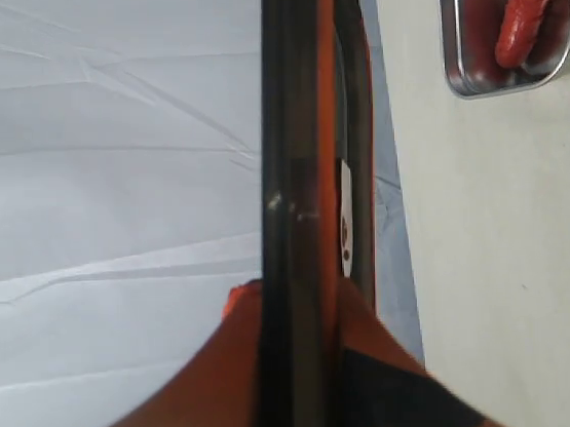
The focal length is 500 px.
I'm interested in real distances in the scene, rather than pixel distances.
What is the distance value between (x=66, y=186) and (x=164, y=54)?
213 millimetres

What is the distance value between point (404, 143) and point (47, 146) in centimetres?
45.5

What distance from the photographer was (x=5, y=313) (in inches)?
24.92

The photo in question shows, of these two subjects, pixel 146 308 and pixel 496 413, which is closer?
pixel 496 413

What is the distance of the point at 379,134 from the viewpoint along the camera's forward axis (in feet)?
2.419

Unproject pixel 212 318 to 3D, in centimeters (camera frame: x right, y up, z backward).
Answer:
(-9.6, -13.9, -68.2)

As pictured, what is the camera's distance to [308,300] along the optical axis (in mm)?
86

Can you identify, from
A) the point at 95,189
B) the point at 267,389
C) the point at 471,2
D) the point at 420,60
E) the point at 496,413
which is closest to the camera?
the point at 267,389

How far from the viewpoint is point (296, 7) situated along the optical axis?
9.0 centimetres

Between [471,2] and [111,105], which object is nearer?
[471,2]

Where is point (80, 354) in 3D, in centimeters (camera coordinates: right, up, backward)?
(-25.4, -17.4, -65.0)

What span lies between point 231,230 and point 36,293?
249 millimetres

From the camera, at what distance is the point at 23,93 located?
0.634 m

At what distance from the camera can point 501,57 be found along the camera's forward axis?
1.322 feet

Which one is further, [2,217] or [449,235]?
[2,217]

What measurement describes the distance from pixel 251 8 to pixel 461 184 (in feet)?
1.260

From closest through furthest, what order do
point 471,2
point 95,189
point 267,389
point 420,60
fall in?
point 267,389 < point 471,2 < point 420,60 < point 95,189

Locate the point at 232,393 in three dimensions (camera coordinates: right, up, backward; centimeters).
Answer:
(-0.7, -2.5, -7.4)

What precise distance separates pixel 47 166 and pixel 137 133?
11.5 centimetres

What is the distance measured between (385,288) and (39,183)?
48.2 cm

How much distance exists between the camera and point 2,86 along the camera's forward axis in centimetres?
62.9

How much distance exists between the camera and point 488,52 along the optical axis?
1.362ft

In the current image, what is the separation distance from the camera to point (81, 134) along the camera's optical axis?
2.126ft
